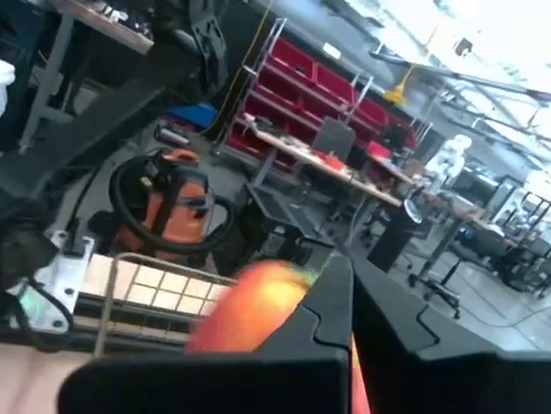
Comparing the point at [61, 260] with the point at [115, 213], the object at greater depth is the point at [115, 213].
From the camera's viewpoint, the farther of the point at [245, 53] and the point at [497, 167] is the point at [497, 167].
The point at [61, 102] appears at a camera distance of 2.5 metres.
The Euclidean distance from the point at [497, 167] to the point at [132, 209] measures 5.2 metres.
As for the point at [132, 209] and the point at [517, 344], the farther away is the point at [517, 344].
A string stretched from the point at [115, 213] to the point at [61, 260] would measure 1.4 metres.
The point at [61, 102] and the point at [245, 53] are 1.9 metres apart.
